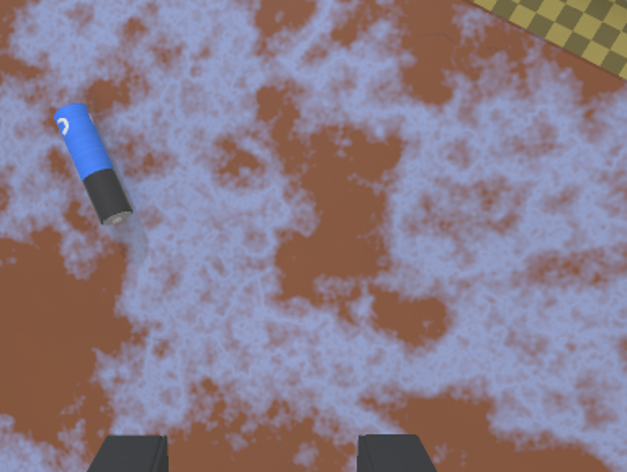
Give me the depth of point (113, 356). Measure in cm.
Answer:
It's 27.5 cm away.
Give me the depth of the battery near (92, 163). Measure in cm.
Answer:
It's 26.5 cm away.
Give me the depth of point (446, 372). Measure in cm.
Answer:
It's 25.5 cm away.
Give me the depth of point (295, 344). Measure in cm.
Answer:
It's 26.4 cm away.
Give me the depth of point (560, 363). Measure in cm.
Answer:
It's 24.9 cm away.
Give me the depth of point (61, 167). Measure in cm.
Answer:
It's 28.2 cm away.
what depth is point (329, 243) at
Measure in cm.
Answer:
Roughly 26.4 cm from the viewpoint.
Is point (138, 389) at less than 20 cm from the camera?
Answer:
No
